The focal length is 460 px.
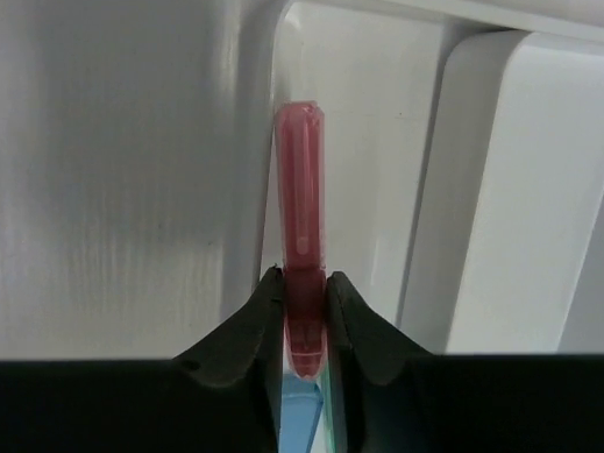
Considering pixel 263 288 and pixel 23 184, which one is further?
pixel 23 184

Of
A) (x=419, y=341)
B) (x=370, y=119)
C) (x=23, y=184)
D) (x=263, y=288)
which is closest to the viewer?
(x=263, y=288)

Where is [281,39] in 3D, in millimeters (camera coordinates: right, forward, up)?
(-7, 160, 66)

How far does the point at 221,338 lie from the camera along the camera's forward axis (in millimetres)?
92

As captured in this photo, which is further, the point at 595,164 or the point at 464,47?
the point at 595,164

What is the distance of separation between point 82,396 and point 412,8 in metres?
0.168

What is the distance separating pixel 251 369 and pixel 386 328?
1.35 inches

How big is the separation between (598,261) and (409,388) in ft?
0.772

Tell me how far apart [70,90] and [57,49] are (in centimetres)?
1.3

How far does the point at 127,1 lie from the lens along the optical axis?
0.147 m

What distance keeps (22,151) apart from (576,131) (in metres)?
0.226

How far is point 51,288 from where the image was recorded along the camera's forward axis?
0.564 feet

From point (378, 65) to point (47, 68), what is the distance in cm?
11.4

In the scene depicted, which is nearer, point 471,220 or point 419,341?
point 471,220

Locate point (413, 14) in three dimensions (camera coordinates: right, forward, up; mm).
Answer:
(42, 167, 79)

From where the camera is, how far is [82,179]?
16.2 cm

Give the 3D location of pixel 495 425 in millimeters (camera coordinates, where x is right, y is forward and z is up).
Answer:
(13, 31, -14)

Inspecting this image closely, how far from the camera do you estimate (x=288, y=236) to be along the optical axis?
131 millimetres

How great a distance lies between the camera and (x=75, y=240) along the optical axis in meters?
0.168

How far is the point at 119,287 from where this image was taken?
17.8 cm

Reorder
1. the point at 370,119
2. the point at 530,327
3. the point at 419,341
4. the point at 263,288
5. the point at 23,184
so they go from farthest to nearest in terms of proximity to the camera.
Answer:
the point at 530,327 → the point at 419,341 → the point at 370,119 → the point at 23,184 → the point at 263,288

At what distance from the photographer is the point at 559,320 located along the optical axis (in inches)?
9.55

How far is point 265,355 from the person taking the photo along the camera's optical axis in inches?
3.24
